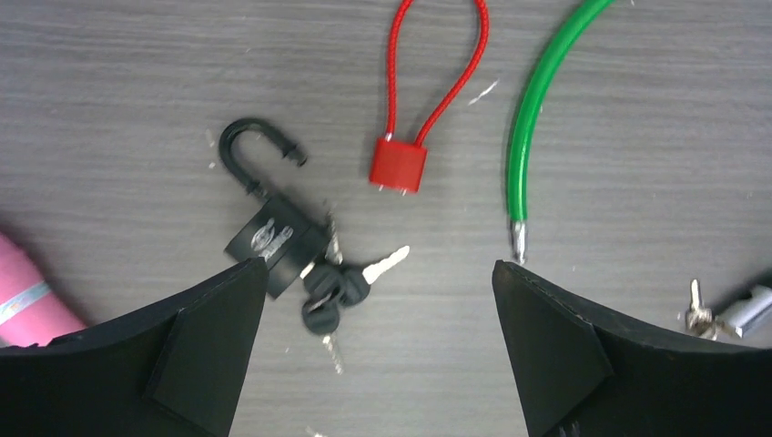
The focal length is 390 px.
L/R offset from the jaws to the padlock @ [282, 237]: 6.3 centimetres to the left
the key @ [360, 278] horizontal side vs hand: Left
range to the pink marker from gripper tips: 25.0 centimetres
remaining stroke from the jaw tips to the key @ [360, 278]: 6.5 centimetres
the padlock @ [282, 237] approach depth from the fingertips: 7.3 centimetres
